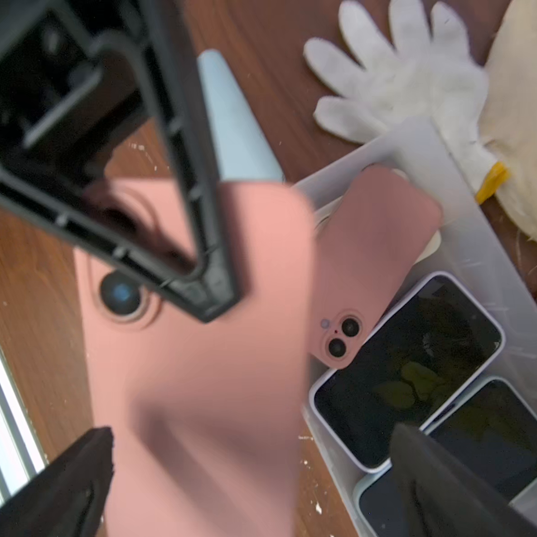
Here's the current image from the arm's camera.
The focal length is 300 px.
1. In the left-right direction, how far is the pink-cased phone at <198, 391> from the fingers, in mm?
13 millimeters left
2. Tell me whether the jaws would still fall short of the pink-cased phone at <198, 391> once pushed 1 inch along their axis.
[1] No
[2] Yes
[1] No
